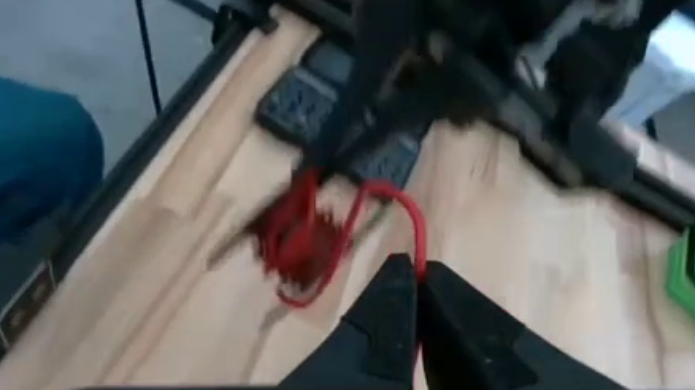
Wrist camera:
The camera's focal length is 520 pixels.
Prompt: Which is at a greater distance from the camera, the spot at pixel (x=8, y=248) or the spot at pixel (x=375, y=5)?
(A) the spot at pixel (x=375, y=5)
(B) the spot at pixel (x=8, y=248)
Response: B

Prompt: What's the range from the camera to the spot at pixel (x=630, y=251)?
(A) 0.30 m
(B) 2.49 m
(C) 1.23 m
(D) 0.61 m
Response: D

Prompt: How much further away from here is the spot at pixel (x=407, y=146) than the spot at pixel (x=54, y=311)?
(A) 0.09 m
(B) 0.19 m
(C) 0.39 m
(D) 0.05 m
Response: B

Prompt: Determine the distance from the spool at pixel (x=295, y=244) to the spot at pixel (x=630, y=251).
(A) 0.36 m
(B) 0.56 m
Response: B

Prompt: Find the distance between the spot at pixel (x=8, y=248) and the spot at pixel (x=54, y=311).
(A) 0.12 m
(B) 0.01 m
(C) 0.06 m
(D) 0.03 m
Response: C

